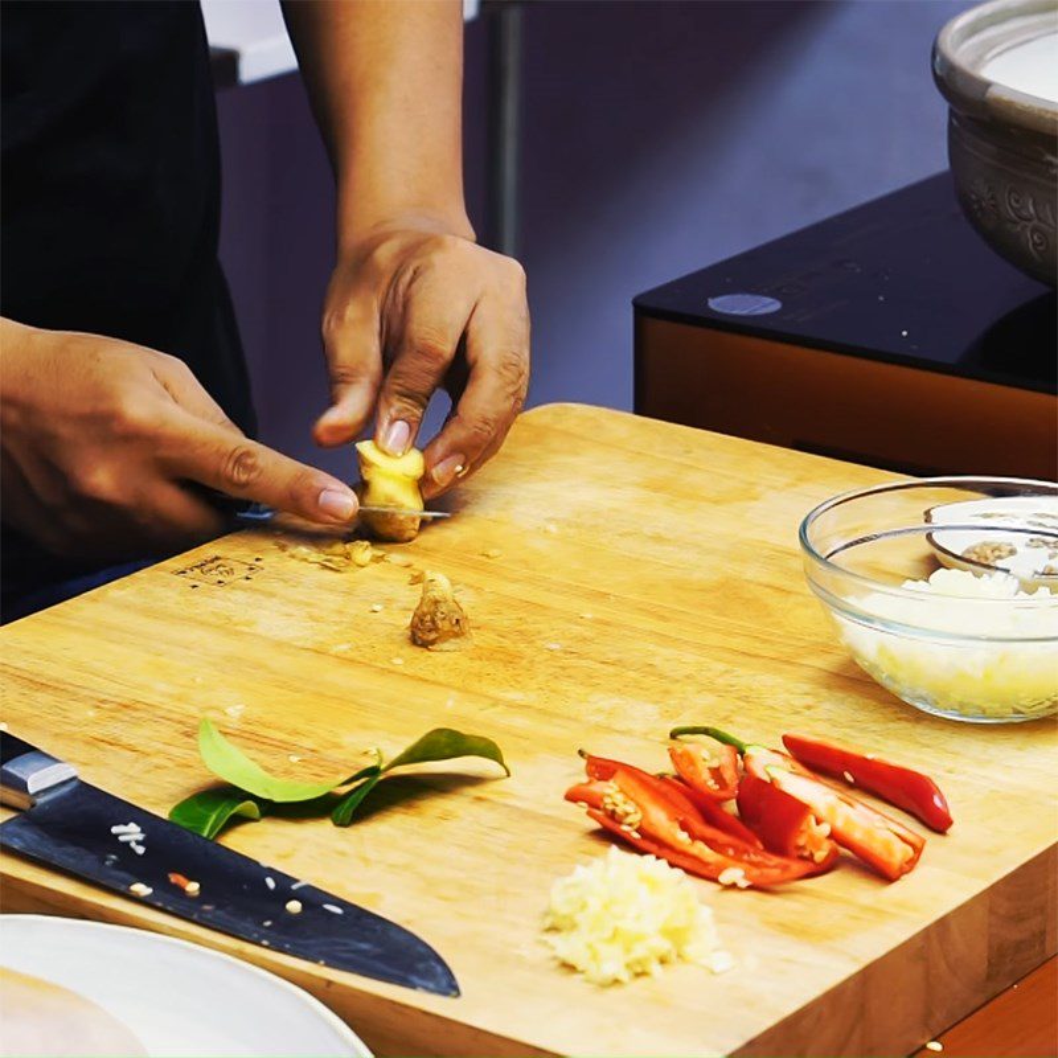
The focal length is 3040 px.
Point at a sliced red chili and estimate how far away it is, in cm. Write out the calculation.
Pixel: (675, 825)
Edges: (579, 783), (802, 876)
Apparent size = sqrt((802 - 579)^2 + (876 - 783)^2) = 242 px
Real size: about 10.4 cm
Depth = focal length * real size / apparent size = 3040 * 10.4 / 242 = 130.6 cm
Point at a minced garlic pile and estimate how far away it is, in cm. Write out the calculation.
Pixel: (630, 919)
Edges: (548, 909), (716, 931)
Apparent size = sqrt((716 - 548)^2 + (931 - 909)^2) = 169 px
Real size: about 6.8 cm
Depth = focal length * real size / apparent size = 3040 * 6.8 / 169 = 122.3 cm
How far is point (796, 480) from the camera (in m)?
1.70
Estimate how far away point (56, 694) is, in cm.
144.8
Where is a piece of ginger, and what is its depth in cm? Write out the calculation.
Pixel: (390, 491)
Edges: (372, 441), (397, 542)
Apparent size = sqrt((397 - 372)^2 + (542 - 441)^2) = 104 px
Real size: about 5.7 cm
Depth = focal length * real size / apparent size = 3040 * 5.7 / 104 = 166.6 cm
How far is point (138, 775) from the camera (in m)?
1.38
